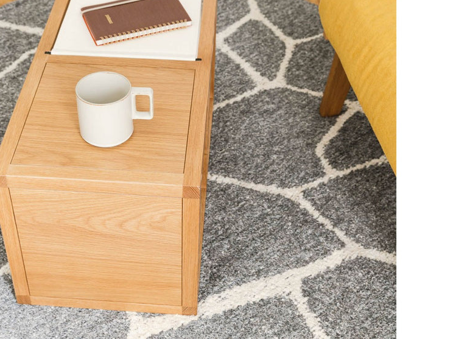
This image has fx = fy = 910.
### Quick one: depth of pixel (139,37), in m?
1.66

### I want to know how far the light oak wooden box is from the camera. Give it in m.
1.41

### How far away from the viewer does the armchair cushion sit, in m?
1.72

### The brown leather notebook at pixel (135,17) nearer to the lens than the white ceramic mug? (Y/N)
N.

